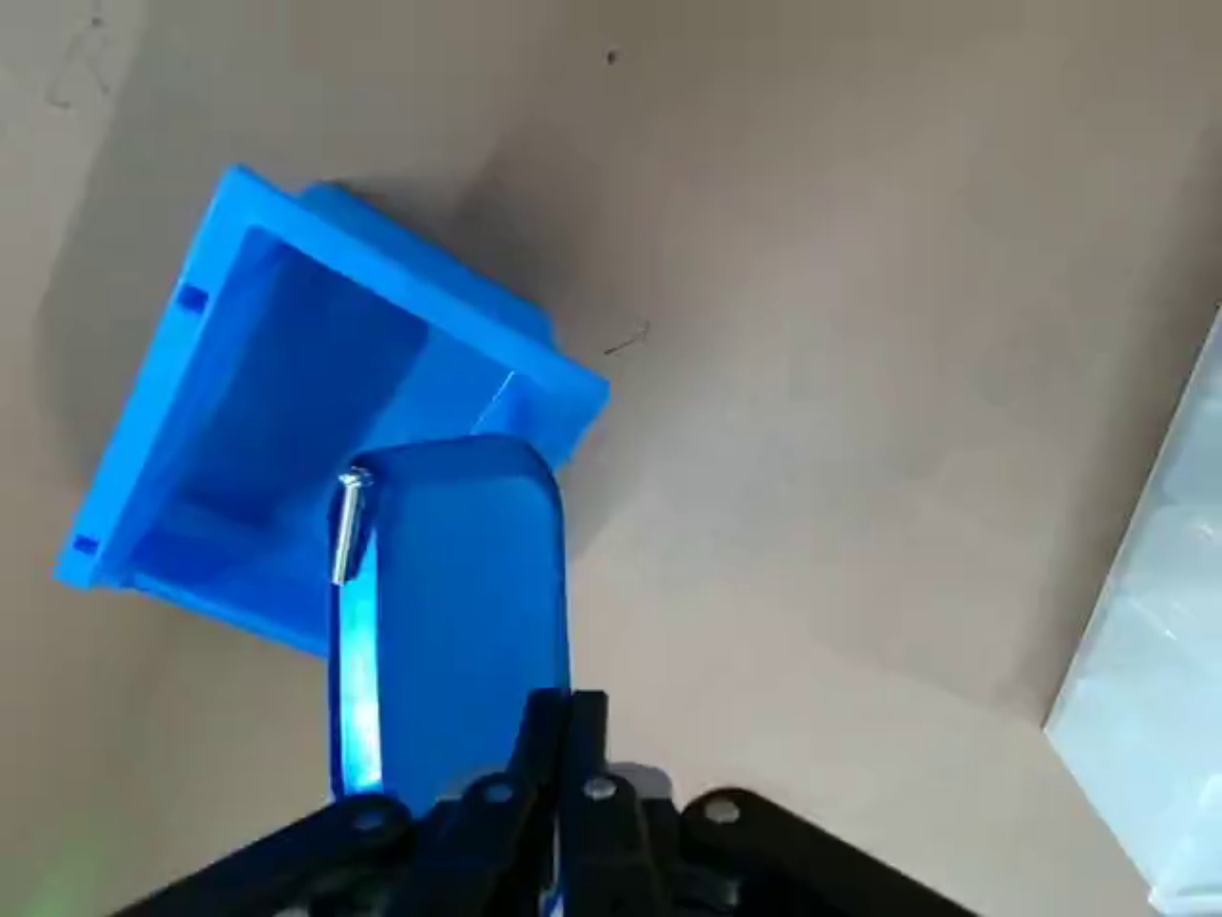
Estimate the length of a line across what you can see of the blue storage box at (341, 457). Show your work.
True size ≈ 16.1 cm
Edges: (266, 635), (431, 246)
Size in pixels = √((431 - 266)² + (635 - 246)²) = 423 px
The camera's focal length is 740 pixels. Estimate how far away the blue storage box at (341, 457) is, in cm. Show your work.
Depth = focal length · true size / size in pixels = 740 · 16.1 / 423 = 28.2 cm
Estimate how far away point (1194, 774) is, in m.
0.33
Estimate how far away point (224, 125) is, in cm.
23.6
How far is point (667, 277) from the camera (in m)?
0.28
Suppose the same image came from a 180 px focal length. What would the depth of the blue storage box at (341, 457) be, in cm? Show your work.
Depth = focal length · true size / size in pixels = 180 · 16.1 / 423 = 6.9 cm
